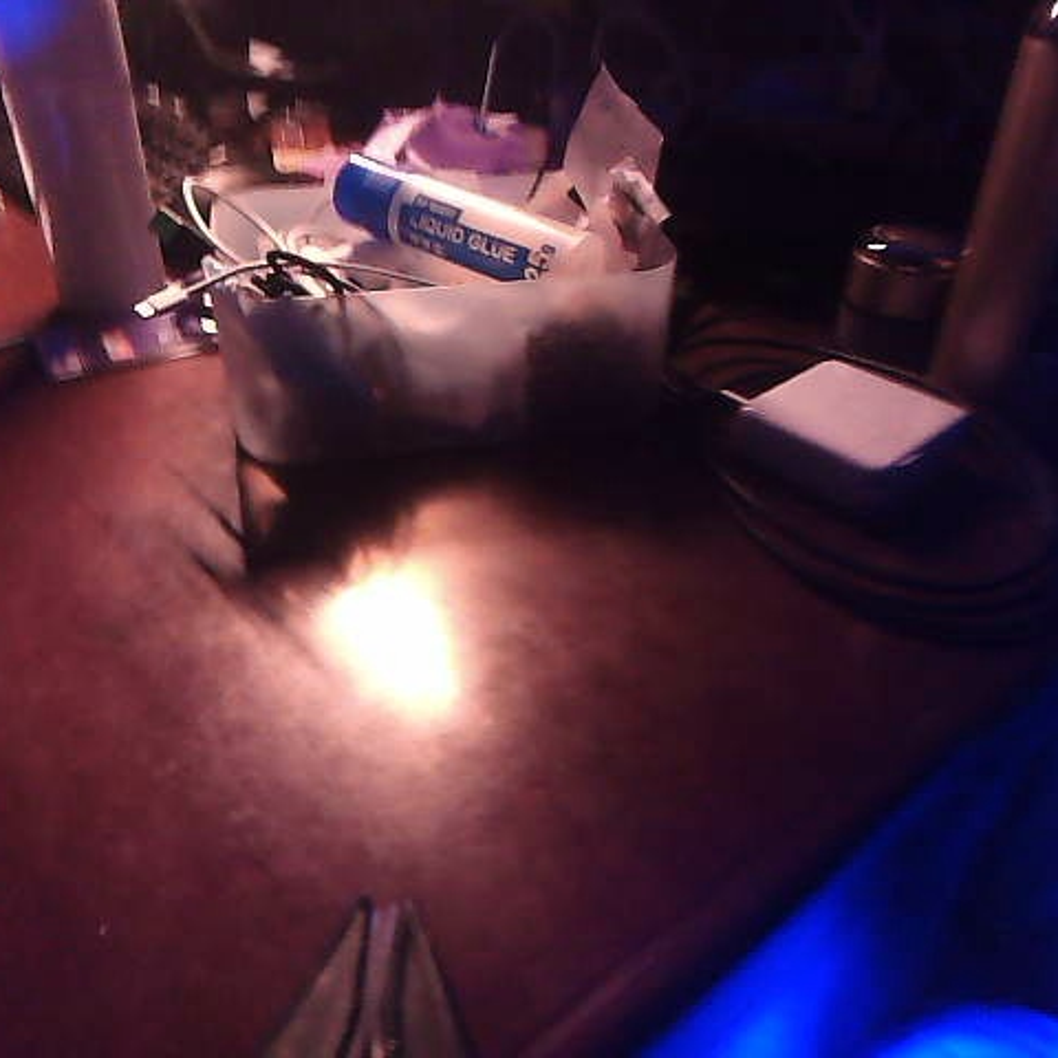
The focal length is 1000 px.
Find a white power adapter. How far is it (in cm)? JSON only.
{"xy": [854, 435], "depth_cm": 45.4}
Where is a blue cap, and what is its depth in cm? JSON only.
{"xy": [364, 186], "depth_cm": 52.7}
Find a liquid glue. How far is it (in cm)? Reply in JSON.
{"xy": [488, 236], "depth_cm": 48.8}
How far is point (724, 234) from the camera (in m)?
0.724
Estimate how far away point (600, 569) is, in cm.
41.9
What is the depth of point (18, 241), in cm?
71.6
